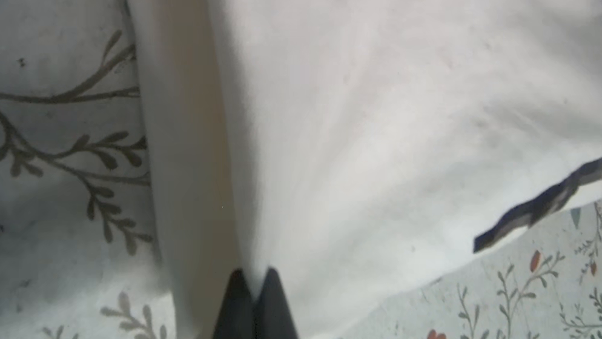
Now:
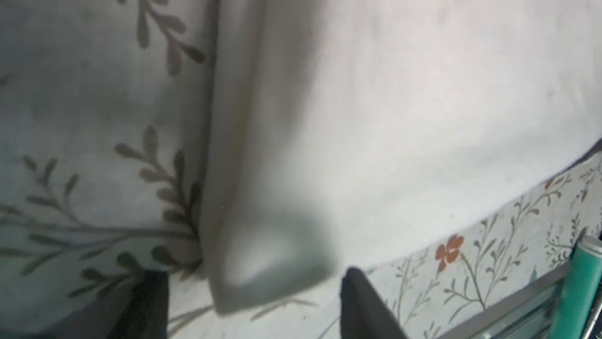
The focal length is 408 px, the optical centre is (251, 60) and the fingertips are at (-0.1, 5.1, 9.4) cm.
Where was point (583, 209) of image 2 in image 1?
[601, 283]
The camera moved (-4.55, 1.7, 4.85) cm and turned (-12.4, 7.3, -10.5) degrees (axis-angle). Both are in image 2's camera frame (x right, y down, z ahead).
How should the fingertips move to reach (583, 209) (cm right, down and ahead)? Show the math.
In image 1: (601, 283)
Lens distortion: small
With the camera's turn undone = (601, 283) rotated by (12.4, -7.3, 10.5) degrees = (463, 210)
Shift in x = 463 - 583 = -120 px
Pixels from centre = 463 - 251 = 212 px
Depth = (focal length · move right - pixels from centre · move ahead) / shift = (408 · (-4.55) - 212 · 4.85) / (-120) = (-1856.4 - 1028.2) / (-120) = -2884.6 / (-120) = 24.0 cm
Right of the camera ≈ 19.5 cm
Down from the camera ≈ 8.2 cm
From the fingertips = (right, down, depth) - fingertips = (19.5, 8.2, 24.0) - (-0.1, 5.1, 9.4) = (19.6, 3.1, 14.6) cm
Between the fingers? no
